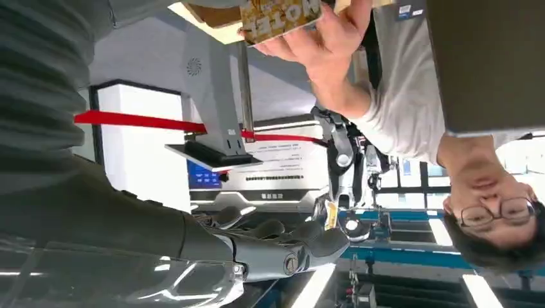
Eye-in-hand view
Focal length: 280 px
(1) Depth of the spot at pixel (222, 198) from the viewer?
Solution: ~9.26 metres.
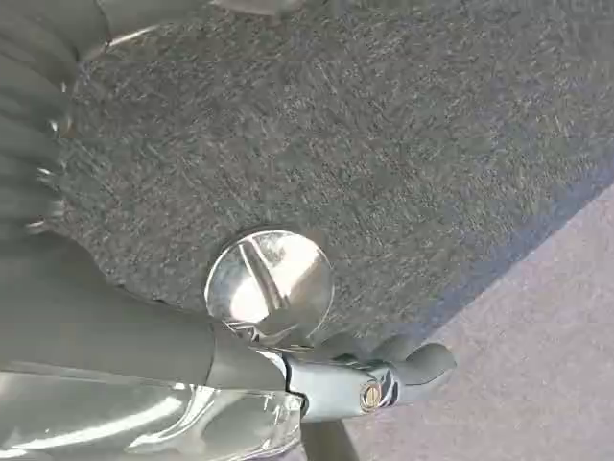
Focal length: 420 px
(2) Depth of the spot at pixel (151, 290) from the viewer?
Solution: ~1.15 metres.
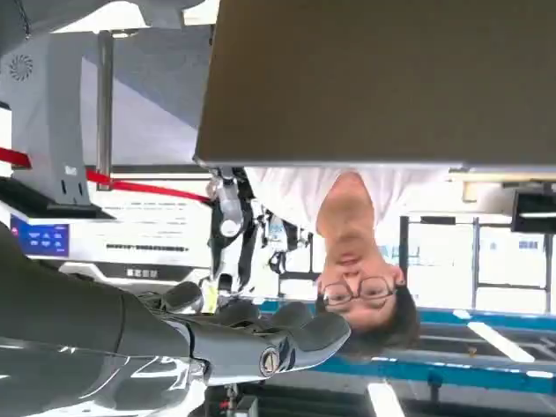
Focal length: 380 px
(3) Depth of the spot at pixel (245, 157) from the viewer?
Solution: ~0.19 metres.
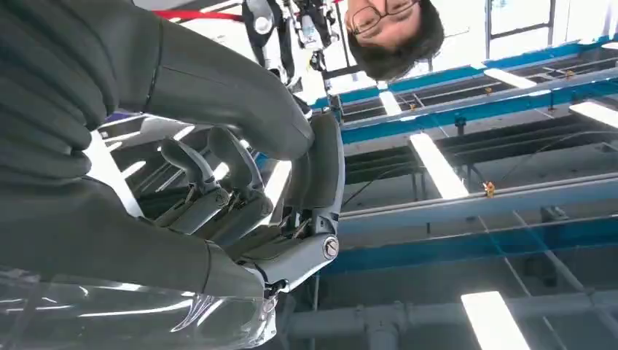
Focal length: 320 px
(4) Depth of the spot at pixel (321, 58) from the viewer?
Solution: ~4.68 metres.
